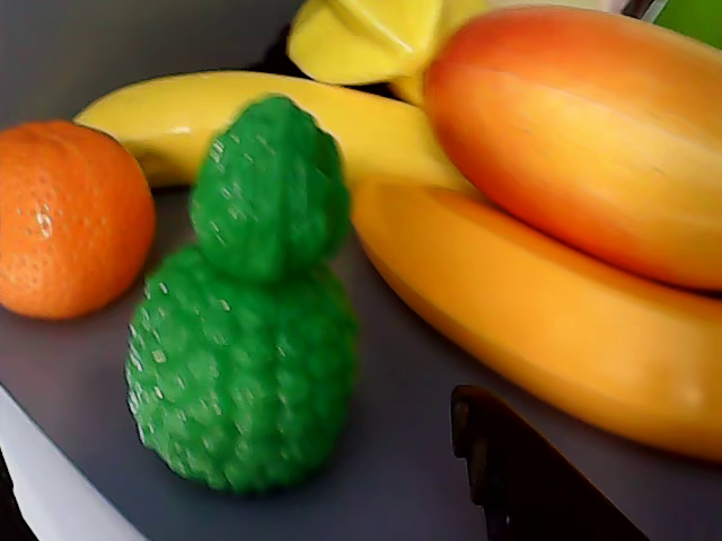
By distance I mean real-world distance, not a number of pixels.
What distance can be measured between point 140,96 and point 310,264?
13.6 centimetres

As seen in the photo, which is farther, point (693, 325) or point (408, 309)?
point (408, 309)

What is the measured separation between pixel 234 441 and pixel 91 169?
0.277 feet

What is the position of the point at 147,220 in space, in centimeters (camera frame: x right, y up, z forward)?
(-5.9, 1.1, 18.1)

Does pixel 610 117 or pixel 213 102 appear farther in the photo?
pixel 213 102

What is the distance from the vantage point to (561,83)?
14.4 cm

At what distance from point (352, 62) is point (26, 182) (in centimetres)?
11.6

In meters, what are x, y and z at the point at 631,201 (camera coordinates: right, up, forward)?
(0.047, 0.013, 0.141)

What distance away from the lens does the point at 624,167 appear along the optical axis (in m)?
0.140

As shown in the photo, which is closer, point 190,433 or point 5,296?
point 190,433

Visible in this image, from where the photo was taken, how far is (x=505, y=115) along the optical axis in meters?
0.154

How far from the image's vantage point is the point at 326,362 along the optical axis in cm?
11.9

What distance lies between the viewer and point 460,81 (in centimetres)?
16.3

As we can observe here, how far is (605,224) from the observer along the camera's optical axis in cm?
14.7

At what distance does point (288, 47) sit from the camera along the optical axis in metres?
0.267

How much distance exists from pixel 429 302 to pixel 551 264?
0.030 meters

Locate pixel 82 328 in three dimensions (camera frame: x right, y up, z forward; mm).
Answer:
(-76, -15, 180)

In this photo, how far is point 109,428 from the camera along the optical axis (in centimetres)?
15.3

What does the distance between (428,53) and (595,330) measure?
0.115 m

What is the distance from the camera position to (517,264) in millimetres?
155

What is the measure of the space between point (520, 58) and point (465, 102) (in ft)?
0.054
